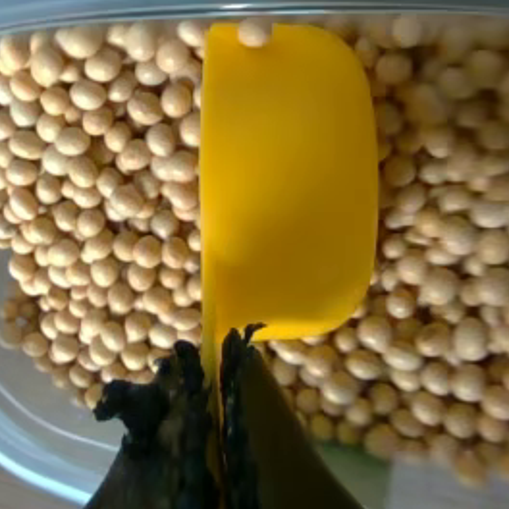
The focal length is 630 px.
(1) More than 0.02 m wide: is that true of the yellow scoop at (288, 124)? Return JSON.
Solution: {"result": true}
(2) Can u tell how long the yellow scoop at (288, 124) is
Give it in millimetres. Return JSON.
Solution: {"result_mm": 55}
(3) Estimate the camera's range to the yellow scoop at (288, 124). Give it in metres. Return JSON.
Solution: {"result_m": 0.108}
